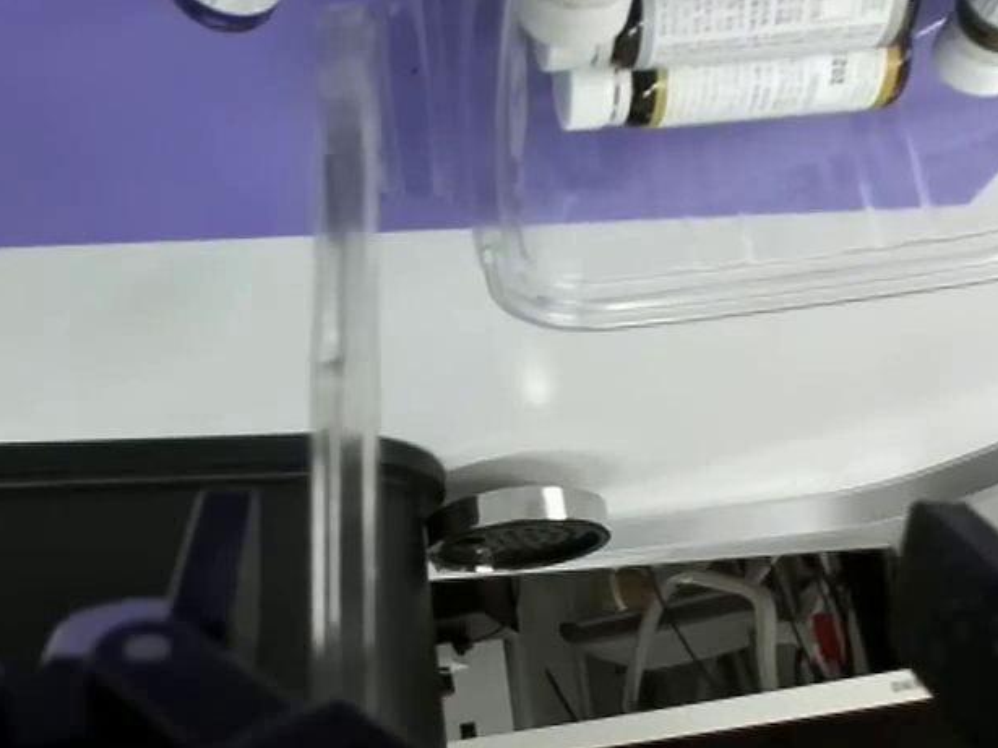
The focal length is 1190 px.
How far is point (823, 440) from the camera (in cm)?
57.7
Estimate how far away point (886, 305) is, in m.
0.445
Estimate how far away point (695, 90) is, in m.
0.266
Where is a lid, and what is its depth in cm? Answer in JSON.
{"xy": [568, 17], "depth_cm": 22.9}
